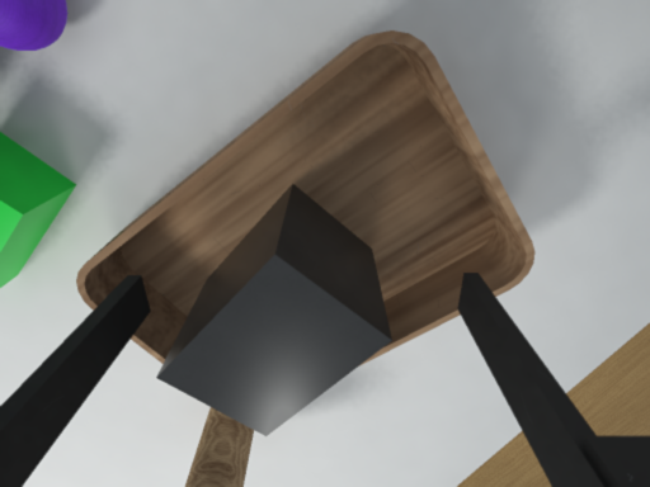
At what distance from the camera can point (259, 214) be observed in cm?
17.7

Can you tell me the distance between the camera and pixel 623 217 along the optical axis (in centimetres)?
18.0

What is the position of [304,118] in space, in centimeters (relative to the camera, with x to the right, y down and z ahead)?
(-0.9, -5.3, 15.6)

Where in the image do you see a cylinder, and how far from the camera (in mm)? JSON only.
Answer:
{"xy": [221, 453], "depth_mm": 213}

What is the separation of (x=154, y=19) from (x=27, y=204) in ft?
0.292

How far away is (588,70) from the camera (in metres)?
0.149

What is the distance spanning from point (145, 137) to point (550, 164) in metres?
0.183

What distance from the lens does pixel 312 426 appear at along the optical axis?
258 mm

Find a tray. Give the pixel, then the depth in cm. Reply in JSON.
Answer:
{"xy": [352, 171], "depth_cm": 16.7}

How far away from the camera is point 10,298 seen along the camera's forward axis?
0.676ft

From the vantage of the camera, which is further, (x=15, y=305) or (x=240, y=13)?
(x=15, y=305)

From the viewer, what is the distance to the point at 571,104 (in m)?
0.156

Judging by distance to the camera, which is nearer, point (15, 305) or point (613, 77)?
point (613, 77)

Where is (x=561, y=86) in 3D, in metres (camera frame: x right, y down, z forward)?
(0.098, -0.065, 0.152)

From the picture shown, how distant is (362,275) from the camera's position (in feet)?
0.494

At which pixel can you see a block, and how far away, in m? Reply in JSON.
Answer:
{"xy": [281, 317], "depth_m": 0.124}

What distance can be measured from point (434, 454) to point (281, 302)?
8.92 inches

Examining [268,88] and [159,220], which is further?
[159,220]

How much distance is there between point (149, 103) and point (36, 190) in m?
0.060

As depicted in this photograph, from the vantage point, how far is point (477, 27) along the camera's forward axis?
142 mm
